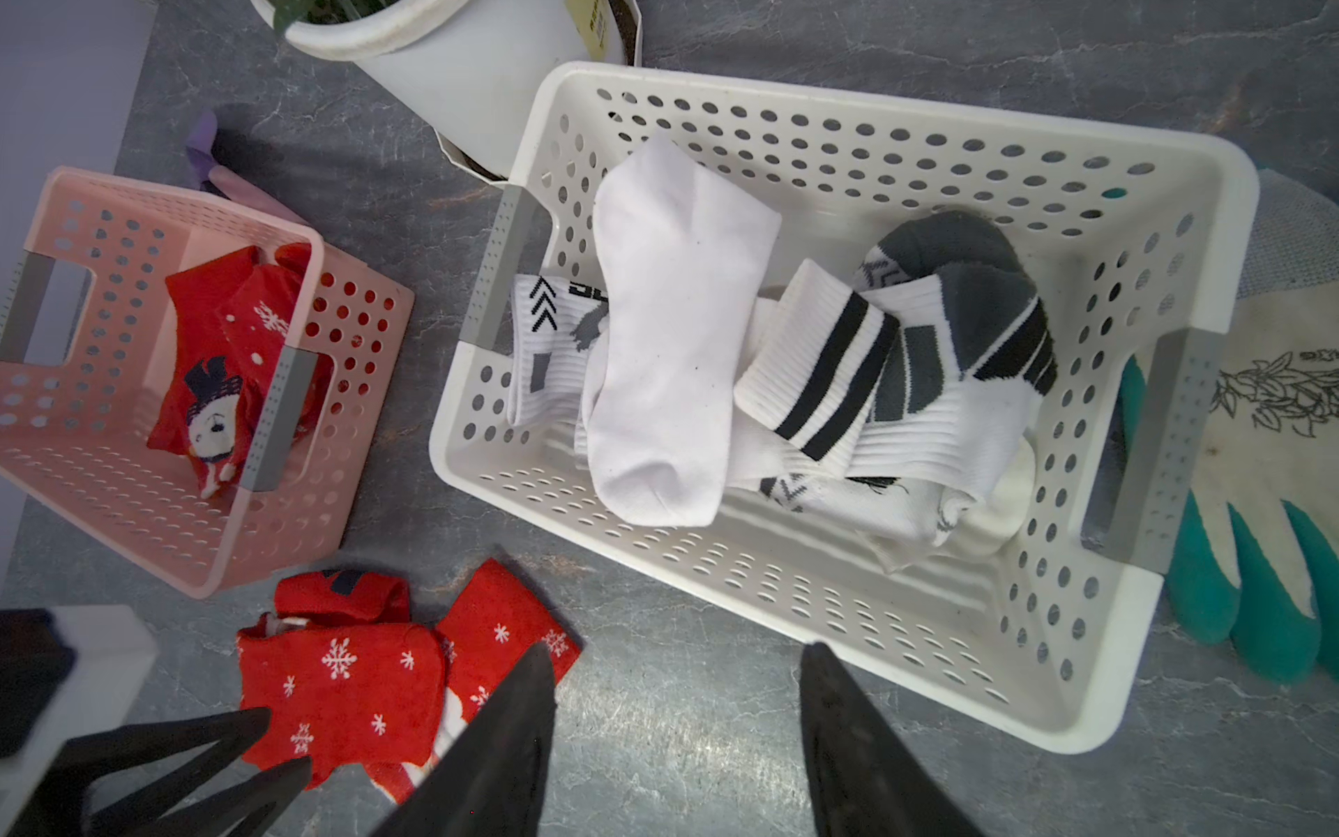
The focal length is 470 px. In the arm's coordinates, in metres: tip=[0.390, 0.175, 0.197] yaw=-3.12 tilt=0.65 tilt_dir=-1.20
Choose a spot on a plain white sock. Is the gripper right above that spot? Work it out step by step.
Plain white sock: pixel (685, 234)
Going straight down, the gripper lands at: (748, 560)
Error right in the picture ≈ -0.023 m
Error up in the picture ≈ 0.147 m
Picture right, in the arm's axes = (cos(yaw), sin(yaw)) = (cos(-3.12), sin(-3.12)) = (-1.000, -0.022)
Picture up, in the arm's axes = (-sin(yaw), cos(yaw)) = (0.022, -1.000)
Move = error right × picture right + error up × picture up = -0.023 × (-1.000, -0.022) + 0.147 × (0.022, -1.000) = (0.026, -0.146) m
Goal = tip + move = (0.390, 0.175) + (0.026, -0.146) = (0.416, 0.029) m
Length of the move = √(0.026² + (-0.146)²) = 0.148 m
Lined up (within 0.02 m)? 0.148 ≥ 0.02, so no
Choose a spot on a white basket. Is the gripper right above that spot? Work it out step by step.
White basket: pixel (1123, 210)
Going straight down, the gripper lands at: (748, 560)
Error right in the picture ≈ 0.163 m
Error up in the picture ≈ 0.144 m
Picture right, in the arm's axes = (cos(yaw), sin(yaw)) = (cos(-3.12), sin(-3.12)) = (-1.000, -0.022)
Picture up, in the arm's axes = (-sin(yaw), cos(yaw)) = (0.022, -1.000)
Move = error right × picture right + error up × picture up = 0.163 × (-1.000, -0.022) + 0.144 × (0.022, -1.000) = (-0.160, -0.148) m
Goal = tip + move = (0.390, 0.175) + (-0.160, -0.148) = (0.230, 0.027) m
Length of the move = √((-0.160)² + (-0.148)²) = 0.218 m
Lined up (within 0.02 m)? 0.218 ≥ 0.02, so no
